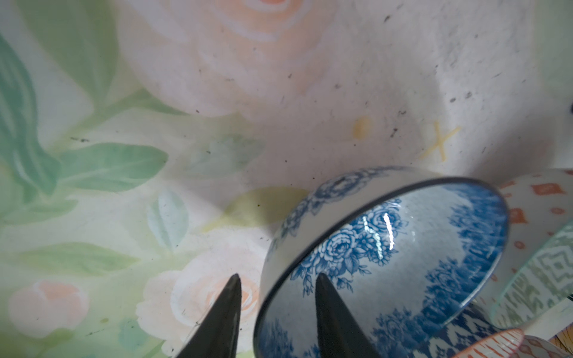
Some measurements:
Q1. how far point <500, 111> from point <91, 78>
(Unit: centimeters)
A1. 22.8 centimeters

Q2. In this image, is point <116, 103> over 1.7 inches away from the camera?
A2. yes

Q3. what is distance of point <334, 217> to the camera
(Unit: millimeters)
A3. 61 millimeters

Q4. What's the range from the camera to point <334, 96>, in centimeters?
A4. 10.2 centimeters

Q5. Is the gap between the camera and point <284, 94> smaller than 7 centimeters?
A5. no

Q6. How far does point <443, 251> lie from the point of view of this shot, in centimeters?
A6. 11.3 centimeters

